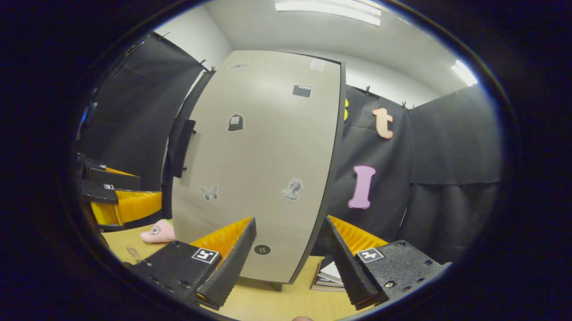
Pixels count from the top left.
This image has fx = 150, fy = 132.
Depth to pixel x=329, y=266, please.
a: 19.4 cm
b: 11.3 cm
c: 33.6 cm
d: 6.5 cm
c
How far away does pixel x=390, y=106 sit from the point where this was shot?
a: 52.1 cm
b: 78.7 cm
b
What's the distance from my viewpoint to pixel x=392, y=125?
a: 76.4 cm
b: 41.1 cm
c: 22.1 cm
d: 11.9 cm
a
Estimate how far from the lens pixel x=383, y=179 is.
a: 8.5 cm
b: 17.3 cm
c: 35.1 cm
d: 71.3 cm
d
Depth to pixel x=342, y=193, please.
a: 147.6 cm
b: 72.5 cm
b
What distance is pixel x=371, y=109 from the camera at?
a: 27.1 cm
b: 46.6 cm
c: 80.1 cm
c
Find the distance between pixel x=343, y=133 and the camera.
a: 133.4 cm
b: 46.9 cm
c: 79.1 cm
c
